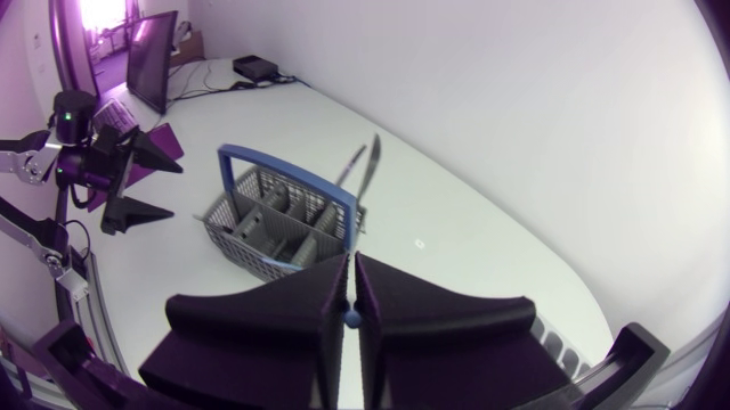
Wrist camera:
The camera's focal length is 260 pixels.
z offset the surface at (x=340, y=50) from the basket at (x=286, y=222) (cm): 38.6
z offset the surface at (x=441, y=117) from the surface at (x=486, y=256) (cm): 14.0
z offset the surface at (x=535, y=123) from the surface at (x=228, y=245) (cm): 11.0
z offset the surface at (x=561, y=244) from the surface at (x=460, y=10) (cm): 7.0
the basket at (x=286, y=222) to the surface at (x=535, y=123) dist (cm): 55.1
